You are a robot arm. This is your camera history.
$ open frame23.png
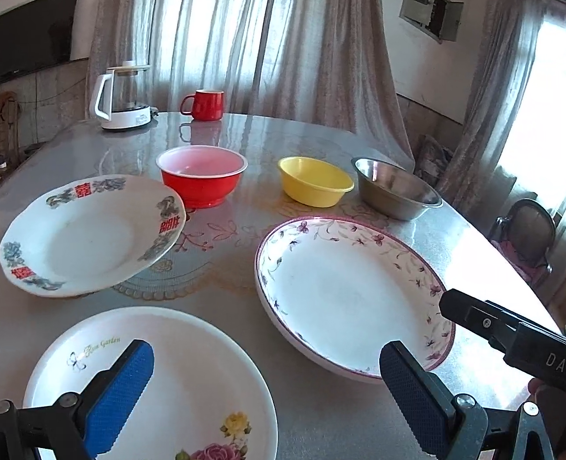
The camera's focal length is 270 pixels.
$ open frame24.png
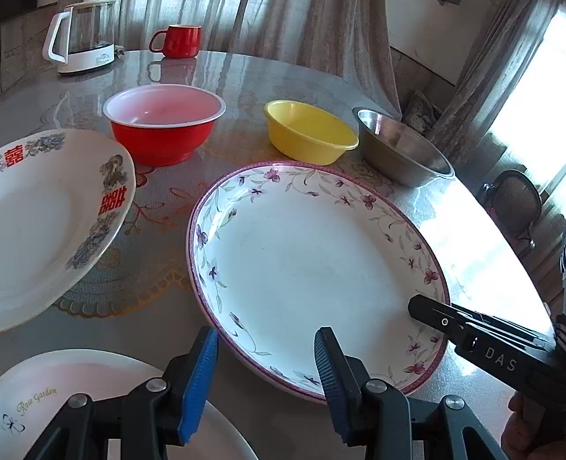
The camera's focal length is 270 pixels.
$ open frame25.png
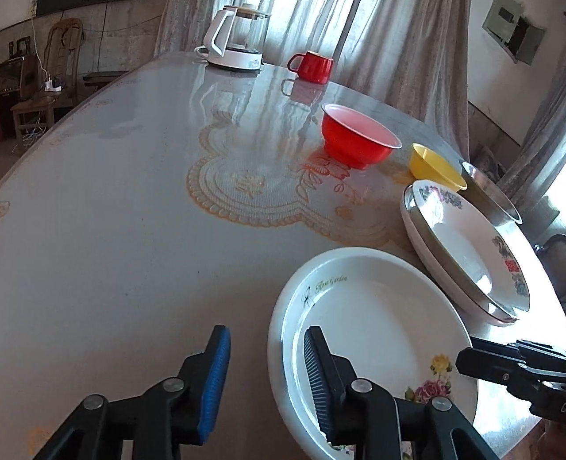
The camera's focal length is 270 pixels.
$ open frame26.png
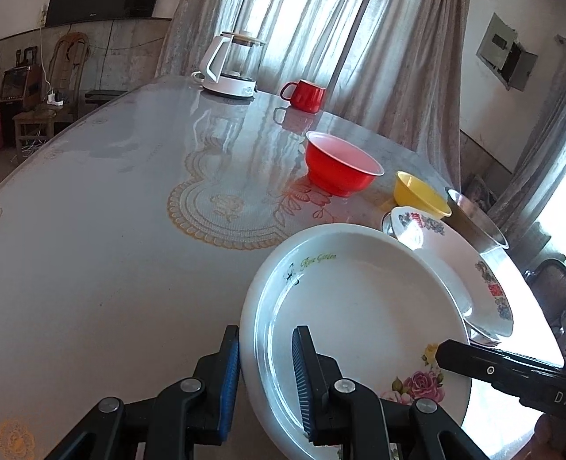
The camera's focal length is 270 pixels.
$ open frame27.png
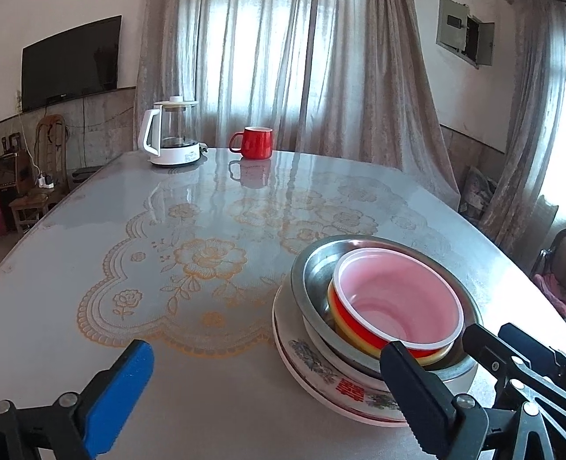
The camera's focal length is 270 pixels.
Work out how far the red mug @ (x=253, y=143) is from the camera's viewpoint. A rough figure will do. 0.73 m
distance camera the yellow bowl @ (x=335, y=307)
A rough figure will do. 0.18 m
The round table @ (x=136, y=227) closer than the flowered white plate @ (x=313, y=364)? no
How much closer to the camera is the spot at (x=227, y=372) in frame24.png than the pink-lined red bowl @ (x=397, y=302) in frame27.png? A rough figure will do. 0.11 m
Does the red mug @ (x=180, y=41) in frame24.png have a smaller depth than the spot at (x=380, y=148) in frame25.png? no
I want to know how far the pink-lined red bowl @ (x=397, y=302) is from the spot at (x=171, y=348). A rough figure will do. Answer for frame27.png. 0.21 m
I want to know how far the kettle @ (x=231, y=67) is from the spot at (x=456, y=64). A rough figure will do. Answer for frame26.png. 1.88 m
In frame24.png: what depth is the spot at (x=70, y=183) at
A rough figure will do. 0.17 m
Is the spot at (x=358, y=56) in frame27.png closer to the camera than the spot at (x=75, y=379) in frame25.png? no
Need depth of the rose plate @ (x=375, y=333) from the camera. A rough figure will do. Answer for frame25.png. 0.16 m
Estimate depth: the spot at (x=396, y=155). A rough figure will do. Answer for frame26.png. 0.74 m
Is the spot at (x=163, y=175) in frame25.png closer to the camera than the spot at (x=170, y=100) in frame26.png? yes
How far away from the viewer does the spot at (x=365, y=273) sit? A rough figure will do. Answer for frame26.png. 0.17 m
